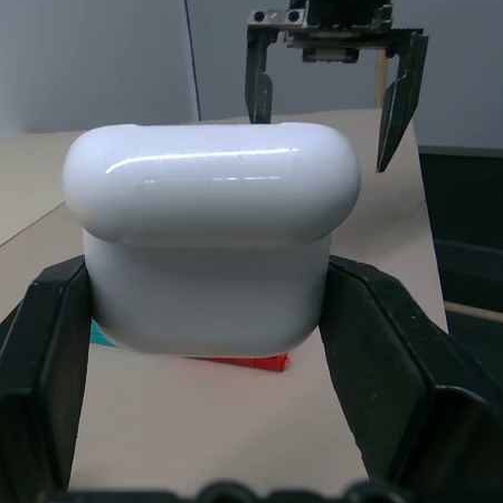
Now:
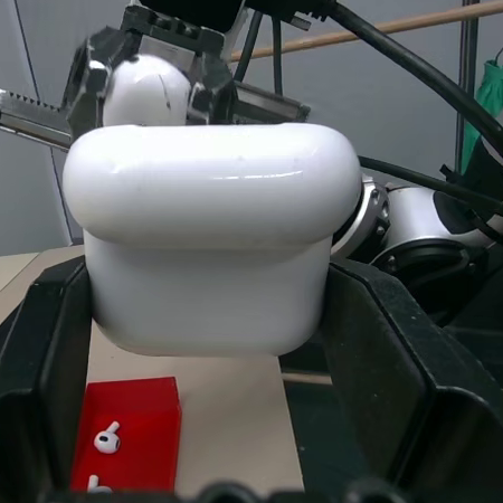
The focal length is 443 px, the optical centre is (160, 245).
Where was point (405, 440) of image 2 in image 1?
on the gripper
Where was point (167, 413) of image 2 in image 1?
hidden
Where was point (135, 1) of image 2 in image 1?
out of view
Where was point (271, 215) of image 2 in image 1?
moved
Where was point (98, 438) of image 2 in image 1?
hidden
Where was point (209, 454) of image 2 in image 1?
hidden
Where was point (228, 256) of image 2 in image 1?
moved
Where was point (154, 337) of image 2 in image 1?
moved
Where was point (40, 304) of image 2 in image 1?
on the gripper
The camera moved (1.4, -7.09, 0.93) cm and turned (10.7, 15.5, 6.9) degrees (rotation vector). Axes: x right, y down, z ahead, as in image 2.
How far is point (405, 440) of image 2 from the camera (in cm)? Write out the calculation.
In image 1: it moves with the camera, so can't triangulate
Estimated depth ≈ 6.3 cm
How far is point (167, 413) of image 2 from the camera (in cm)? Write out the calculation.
In image 1: hidden, so can't triangulate
Estimated depth ≈ 33.4 cm
